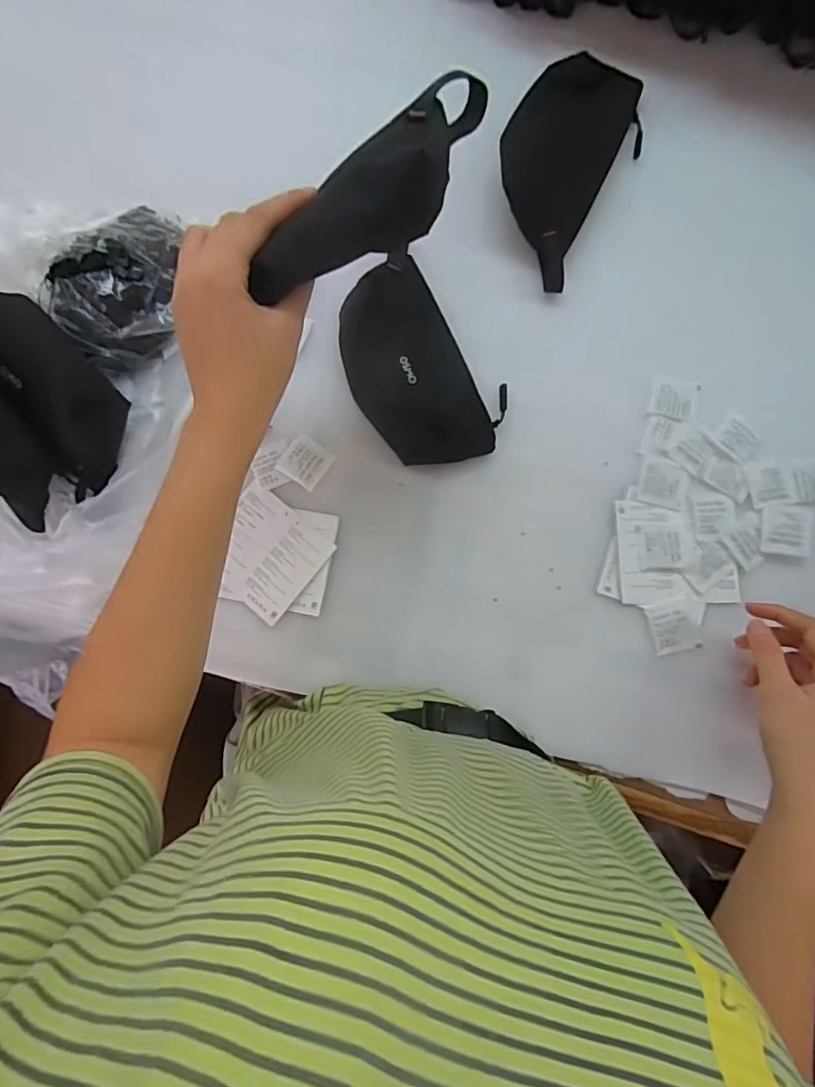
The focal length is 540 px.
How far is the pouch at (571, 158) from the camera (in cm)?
48.3
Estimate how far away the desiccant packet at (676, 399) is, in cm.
48.3
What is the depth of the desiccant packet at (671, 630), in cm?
45.7
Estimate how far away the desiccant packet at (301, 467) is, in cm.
48.5
